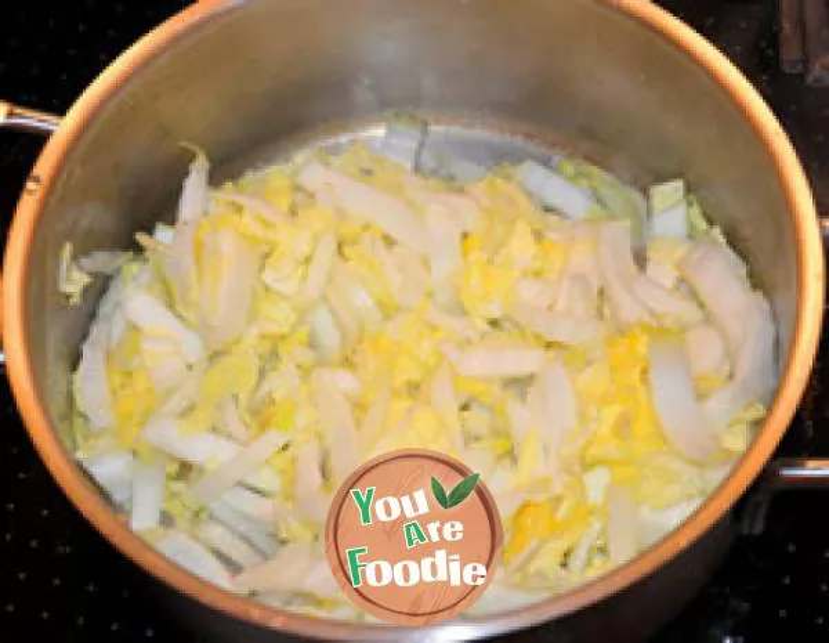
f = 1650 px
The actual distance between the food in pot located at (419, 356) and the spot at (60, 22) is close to 212 millimeters.
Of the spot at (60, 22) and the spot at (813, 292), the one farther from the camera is the spot at (60, 22).
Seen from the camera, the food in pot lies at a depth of 508 millimeters.
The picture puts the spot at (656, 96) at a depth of 532 millimeters.
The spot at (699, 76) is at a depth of 503 millimeters.
